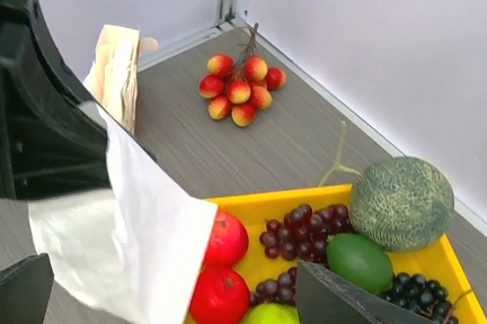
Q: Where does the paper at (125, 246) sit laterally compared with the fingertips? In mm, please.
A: 21 millimeters to the left.
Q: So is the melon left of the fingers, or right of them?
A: Right.
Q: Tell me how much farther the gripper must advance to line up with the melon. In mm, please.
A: About 261 millimeters.
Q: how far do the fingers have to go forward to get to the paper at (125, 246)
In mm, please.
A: About 36 millimeters.
